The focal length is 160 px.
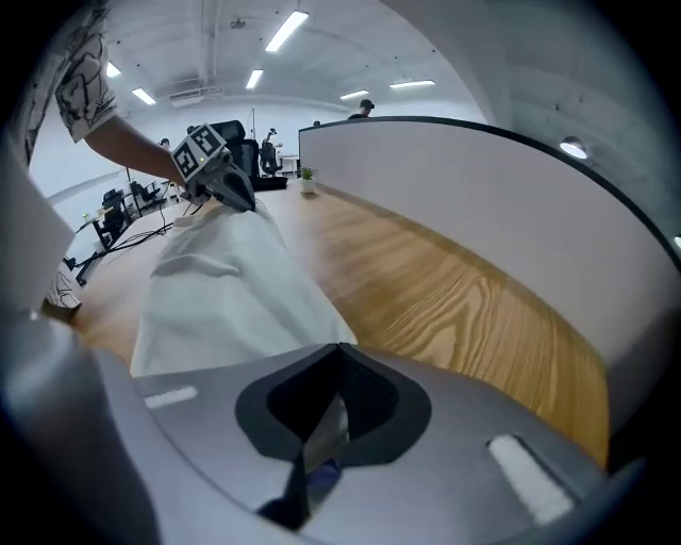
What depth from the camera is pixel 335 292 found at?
0.608ft

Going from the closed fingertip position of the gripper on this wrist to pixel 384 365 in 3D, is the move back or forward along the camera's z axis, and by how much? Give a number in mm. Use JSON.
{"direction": "back", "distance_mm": 28}

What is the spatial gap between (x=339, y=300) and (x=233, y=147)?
1266 millimetres

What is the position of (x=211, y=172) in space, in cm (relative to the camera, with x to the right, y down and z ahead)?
(-25.1, -18.1, 23.7)

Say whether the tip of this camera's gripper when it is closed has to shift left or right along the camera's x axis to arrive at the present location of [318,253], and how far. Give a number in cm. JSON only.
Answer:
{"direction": "left", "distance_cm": 2.6}

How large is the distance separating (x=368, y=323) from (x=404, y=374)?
8.8 cm

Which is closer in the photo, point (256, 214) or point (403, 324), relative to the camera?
point (403, 324)

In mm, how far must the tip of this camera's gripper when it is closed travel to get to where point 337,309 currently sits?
61

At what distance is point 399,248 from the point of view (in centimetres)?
27.3

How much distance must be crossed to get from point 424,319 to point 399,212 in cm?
32.8

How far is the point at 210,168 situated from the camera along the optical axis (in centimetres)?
23.0

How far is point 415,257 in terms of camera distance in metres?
0.255

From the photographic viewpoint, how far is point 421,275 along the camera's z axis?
8.63 inches

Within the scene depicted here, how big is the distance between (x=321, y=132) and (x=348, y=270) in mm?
622

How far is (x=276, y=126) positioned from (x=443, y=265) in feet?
18.908

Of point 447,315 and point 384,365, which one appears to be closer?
point 384,365

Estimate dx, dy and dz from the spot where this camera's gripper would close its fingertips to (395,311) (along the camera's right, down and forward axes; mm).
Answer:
(67, -3, 62)

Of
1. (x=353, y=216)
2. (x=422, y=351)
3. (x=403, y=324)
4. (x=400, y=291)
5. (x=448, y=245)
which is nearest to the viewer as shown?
(x=422, y=351)

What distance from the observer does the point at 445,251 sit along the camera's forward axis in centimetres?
27.8

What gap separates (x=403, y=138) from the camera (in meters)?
0.312

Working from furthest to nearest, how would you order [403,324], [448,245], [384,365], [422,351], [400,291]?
[448,245], [400,291], [403,324], [422,351], [384,365]

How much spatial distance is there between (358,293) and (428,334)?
0.291 feet

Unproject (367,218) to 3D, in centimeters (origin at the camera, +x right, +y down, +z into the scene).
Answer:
(6.4, -11.2, 37.1)

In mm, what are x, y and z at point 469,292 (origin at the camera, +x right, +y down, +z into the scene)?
(187, 38, 196)

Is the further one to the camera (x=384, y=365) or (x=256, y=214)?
(x=256, y=214)

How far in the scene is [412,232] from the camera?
32.9 cm

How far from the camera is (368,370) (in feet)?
0.252
